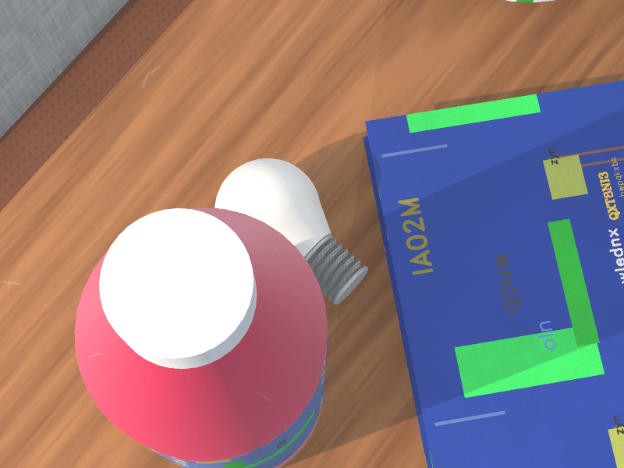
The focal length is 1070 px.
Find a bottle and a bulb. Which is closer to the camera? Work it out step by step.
Bottle: pixel (205, 339), depth ≈ 20.6 cm
Bulb: pixel (294, 218), depth ≈ 34.3 cm
Compare the depths: 20.6 < 34.3
Answer: bottle
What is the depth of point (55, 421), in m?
0.357
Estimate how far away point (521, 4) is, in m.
0.399
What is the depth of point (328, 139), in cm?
38.4
